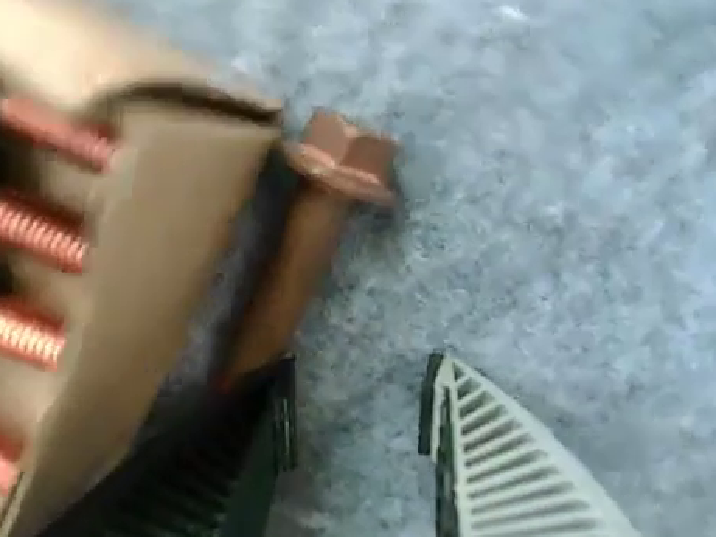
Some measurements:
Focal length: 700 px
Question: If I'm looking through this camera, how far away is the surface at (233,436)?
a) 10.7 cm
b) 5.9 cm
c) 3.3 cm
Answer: a

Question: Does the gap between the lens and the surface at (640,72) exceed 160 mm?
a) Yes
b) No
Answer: b

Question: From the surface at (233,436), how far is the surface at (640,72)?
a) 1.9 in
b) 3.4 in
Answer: b

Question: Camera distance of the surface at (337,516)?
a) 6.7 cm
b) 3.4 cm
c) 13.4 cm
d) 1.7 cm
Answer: c

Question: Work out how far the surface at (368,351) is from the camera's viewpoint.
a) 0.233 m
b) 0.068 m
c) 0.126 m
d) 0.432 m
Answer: c

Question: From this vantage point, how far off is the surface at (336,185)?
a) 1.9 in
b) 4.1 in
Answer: b

